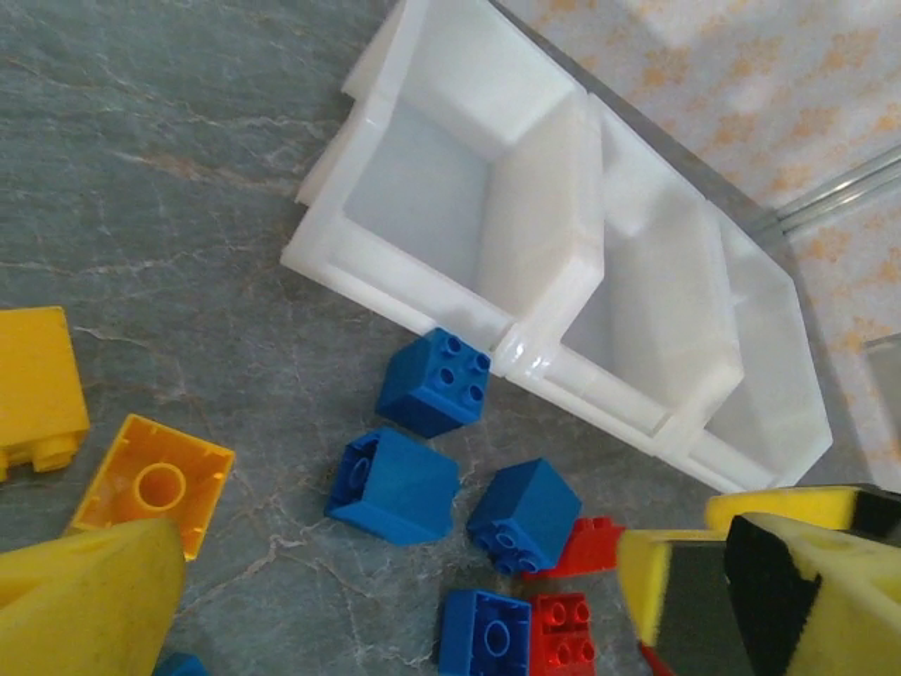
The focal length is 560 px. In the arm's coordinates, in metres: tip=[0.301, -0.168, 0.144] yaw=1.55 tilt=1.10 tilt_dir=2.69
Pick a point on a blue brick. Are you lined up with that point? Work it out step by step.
Blue brick: pixel (396, 486)
Spot straight below the gripper: (206, 589)
Error right in the picture ≈ 0.053 m
Error up in the picture ≈ 0.037 m
Picture right, in the arm's axes = (cos(yaw), sin(yaw)) = (cos(1.55), sin(1.55)) = (0.021, 1.000)
Picture up, in the arm's axes = (-sin(yaw), cos(yaw)) = (-1.000, 0.021)
Move = error right × picture right + error up × picture up = 0.053 × (0.021, 1.000) + 0.037 × (-1.000, 0.021) = (-0.036, 0.054) m
Target = tip + move = (0.301, -0.168) + (-0.036, 0.054) = (0.265, -0.114) m
Distance to move = √((-0.036)² + 0.054²) = 0.065 m
Lined up (within 0.02 m)? 0.065 ≥ 0.02, so no
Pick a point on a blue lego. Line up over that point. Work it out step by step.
Blue lego: pixel (437, 379)
Spot straight below the gripper: (206, 589)
Error right in the picture ≈ 0.063 m
Error up in the picture ≈ 0.080 m
Picture right, in the arm's axes = (cos(yaw), sin(yaw)) = (cos(1.55), sin(1.55)) = (0.021, 1.000)
Picture up, in the arm's axes = (-sin(yaw), cos(yaw)) = (-1.000, 0.021)
Move = error right × picture right + error up × picture up = 0.063 × (0.021, 1.000) + 0.080 × (-1.000, 0.021) = (-0.079, 0.065) m
Target = tip + move = (0.301, -0.168) + (-0.079, 0.065) = (0.222, -0.103) m
Distance to move = √((-0.079)² + 0.065²) = 0.102 m
Lined up to begin with (within 0.02 m)? 0.102 ≥ 0.02, so no
